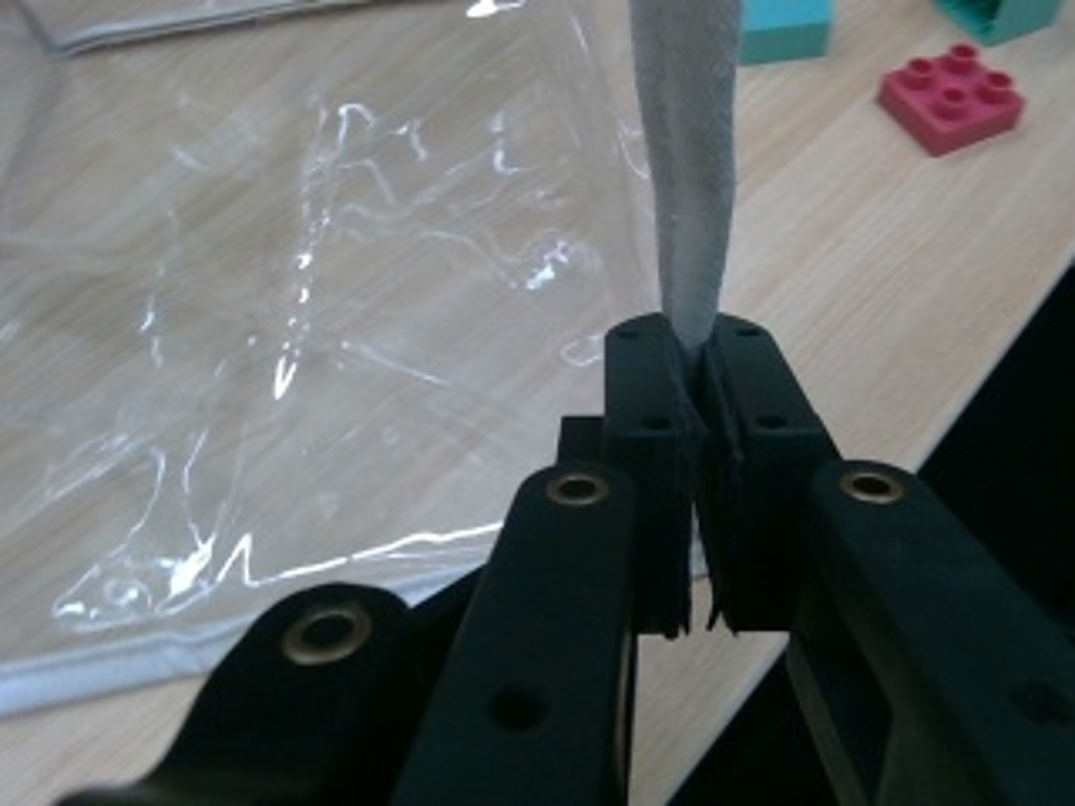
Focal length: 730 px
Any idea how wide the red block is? 3.5 cm
